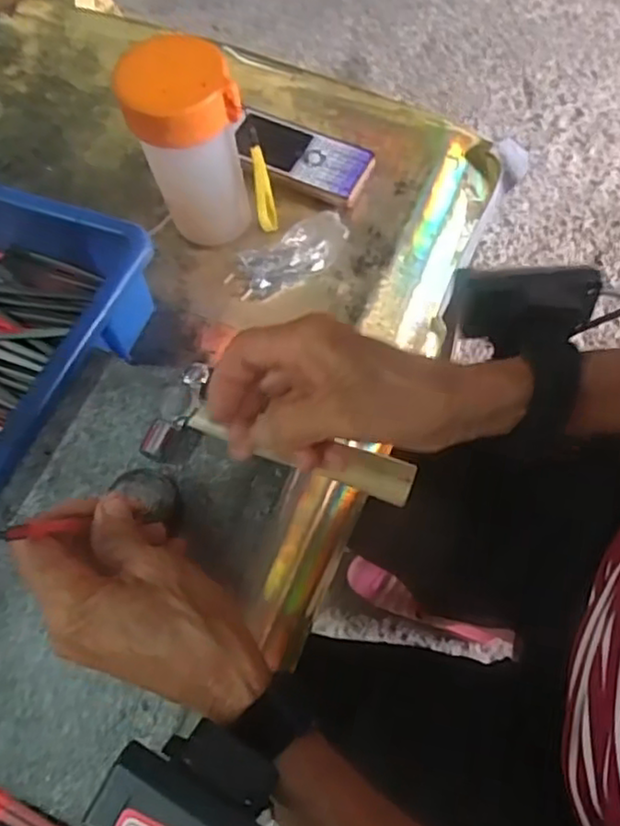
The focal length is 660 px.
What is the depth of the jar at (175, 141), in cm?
45.5
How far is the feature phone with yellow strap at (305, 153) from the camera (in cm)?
53.6
